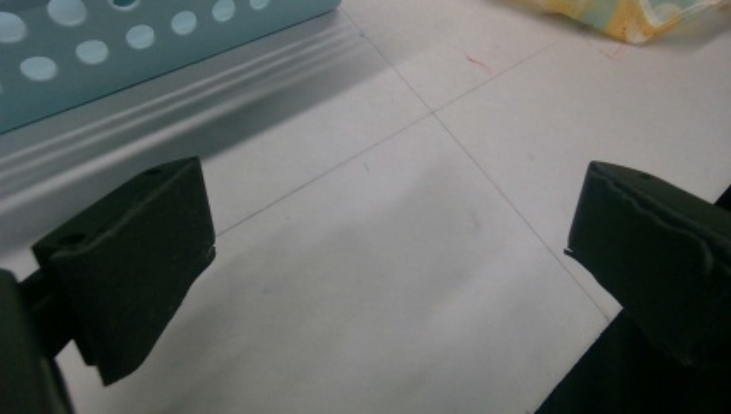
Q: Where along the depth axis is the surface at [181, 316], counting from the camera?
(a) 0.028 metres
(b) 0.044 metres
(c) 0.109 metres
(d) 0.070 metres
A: (c) 0.109 metres
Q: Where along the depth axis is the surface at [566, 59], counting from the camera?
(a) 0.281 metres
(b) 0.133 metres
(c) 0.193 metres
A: (c) 0.193 metres
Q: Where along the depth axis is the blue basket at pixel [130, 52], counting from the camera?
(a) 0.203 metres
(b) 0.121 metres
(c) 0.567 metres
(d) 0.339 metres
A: (b) 0.121 metres
